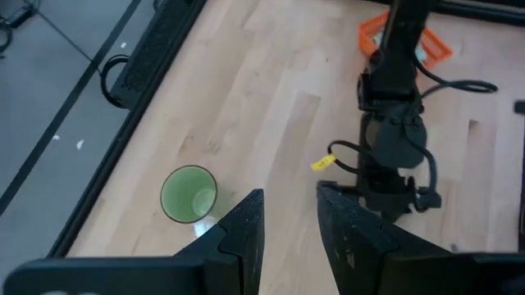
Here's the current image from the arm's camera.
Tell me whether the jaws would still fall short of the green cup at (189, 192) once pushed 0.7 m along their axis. no
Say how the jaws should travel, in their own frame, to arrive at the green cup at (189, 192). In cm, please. 13.6 cm left, 16.1 cm down, 29.1 cm forward
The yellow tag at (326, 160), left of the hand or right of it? right
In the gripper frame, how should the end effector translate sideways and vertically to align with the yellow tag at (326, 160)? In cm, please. 10.1 cm right, 12.6 cm down
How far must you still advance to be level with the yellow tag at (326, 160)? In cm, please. 35.0 cm
